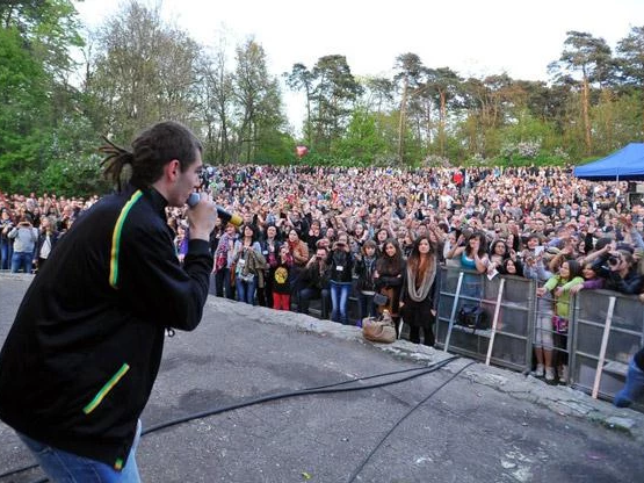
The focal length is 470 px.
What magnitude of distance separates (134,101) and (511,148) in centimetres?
2784

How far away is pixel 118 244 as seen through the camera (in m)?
1.36

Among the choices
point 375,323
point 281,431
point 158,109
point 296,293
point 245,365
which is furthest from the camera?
point 158,109

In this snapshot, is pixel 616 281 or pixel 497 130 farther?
pixel 497 130

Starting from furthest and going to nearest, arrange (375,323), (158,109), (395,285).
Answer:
(158,109) → (395,285) → (375,323)

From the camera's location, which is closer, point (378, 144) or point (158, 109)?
point (158, 109)

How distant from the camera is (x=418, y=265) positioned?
6675mm

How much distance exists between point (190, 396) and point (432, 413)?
1964mm

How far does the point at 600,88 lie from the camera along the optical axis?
3652 centimetres

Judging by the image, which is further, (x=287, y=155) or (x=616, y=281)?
(x=287, y=155)

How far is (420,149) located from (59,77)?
33047 millimetres

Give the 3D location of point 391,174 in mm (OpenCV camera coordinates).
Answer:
(4985, -4769, 33847)

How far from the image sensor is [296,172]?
36996 millimetres

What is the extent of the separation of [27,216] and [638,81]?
38067 mm

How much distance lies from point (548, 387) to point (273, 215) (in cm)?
810

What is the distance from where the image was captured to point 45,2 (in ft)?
89.4

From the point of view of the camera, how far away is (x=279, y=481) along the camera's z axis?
2831mm

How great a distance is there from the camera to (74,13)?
25.5 metres

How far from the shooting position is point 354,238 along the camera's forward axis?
8821 millimetres

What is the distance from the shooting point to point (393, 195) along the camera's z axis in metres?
24.1

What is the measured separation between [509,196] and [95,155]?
1911 cm

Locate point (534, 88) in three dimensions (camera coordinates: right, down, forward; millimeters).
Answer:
(18968, -13623, 42111)

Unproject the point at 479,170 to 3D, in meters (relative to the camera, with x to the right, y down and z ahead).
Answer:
(10.72, -4.84, 32.06)
